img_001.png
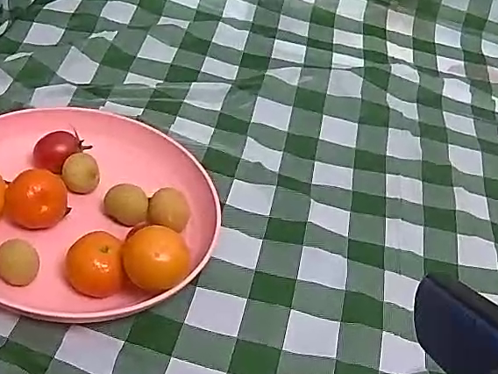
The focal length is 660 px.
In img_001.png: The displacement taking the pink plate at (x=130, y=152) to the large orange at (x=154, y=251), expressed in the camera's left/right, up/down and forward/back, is 2.7 centimetres to the right, 5.1 centimetres down and 12.5 centimetres back.
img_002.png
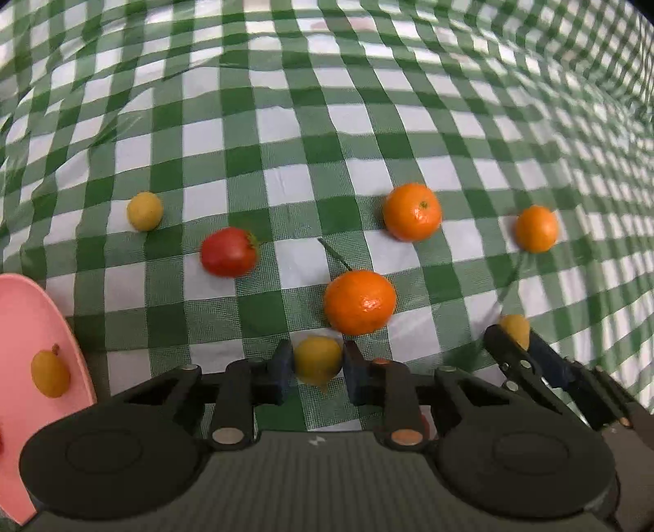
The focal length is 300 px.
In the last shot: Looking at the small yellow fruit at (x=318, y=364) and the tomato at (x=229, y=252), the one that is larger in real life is the tomato.
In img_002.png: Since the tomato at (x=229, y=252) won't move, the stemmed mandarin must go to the left in the image to meet it.
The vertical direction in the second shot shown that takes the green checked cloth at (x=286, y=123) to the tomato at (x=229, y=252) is down.
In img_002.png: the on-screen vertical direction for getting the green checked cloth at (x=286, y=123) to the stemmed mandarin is down
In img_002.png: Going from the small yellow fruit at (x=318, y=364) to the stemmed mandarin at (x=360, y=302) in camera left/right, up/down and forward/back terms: 2.2 centimetres to the right, 2.6 centimetres up and 2.8 centimetres forward.
